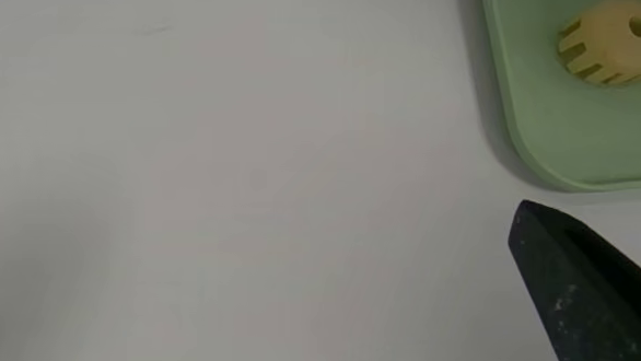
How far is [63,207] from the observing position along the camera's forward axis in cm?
28.2

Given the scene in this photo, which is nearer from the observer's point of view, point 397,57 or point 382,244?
point 382,244

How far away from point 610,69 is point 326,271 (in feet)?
0.502

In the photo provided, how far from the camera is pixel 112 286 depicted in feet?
0.908

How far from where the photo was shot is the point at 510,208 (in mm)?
325

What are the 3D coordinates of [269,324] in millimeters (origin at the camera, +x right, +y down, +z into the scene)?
(-21, 59, 287)

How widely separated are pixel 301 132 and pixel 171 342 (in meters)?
0.107

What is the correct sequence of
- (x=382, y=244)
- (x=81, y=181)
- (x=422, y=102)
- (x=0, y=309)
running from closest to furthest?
(x=0, y=309), (x=81, y=181), (x=382, y=244), (x=422, y=102)

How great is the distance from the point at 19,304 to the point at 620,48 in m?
0.276

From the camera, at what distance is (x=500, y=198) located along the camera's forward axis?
12.80 inches

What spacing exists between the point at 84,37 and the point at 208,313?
133mm

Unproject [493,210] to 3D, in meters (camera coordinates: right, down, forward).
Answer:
(0.073, 0.014, 0.323)

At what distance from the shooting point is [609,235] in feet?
1.086

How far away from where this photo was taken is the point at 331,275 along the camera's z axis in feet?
0.981

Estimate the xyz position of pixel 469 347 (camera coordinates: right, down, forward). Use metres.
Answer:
(0.061, 0.070, 0.303)

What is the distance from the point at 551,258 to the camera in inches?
4.66

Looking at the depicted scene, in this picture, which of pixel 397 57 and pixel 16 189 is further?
pixel 397 57

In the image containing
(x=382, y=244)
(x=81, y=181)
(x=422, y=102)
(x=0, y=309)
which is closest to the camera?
(x=0, y=309)

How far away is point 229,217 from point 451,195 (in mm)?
97

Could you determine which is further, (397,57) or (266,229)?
(397,57)

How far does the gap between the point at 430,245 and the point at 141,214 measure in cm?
12.3

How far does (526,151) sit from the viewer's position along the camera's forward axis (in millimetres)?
324

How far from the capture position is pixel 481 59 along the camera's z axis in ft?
1.125
